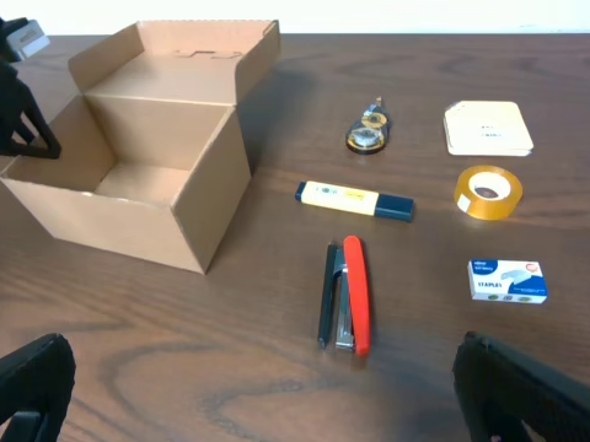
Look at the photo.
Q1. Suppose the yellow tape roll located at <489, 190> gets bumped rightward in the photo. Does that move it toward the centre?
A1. no

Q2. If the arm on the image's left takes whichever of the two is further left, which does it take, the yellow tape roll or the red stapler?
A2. the red stapler

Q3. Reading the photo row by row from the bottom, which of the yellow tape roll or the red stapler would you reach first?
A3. the red stapler

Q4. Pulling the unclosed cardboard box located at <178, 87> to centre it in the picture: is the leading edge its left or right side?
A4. right

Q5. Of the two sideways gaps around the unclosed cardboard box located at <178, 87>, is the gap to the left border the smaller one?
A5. yes

